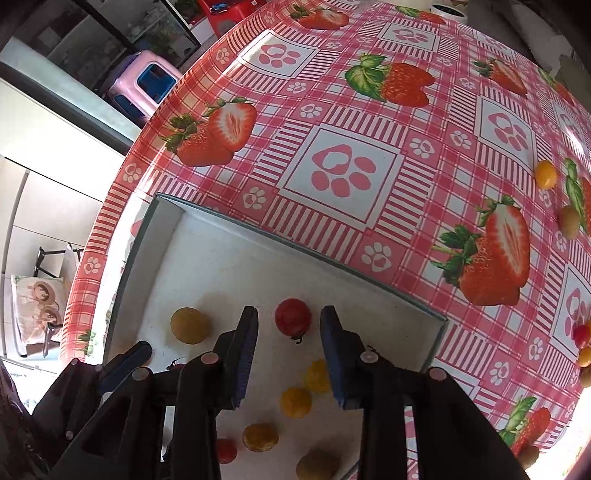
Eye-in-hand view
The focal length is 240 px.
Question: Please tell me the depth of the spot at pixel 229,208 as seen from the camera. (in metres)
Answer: roughly 0.179 meters

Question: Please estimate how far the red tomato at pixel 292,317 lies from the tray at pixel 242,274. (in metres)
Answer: roughly 0.054 meters

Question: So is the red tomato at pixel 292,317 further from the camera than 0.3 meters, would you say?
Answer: no

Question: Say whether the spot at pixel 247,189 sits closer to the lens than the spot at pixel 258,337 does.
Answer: no

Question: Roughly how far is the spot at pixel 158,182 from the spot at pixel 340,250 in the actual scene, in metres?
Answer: roughly 0.171 meters

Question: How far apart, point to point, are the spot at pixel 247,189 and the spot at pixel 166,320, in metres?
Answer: roughly 0.126 meters

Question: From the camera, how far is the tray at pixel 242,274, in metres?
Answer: roughly 0.158 meters

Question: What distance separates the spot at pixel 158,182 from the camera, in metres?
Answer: roughly 0.188 meters

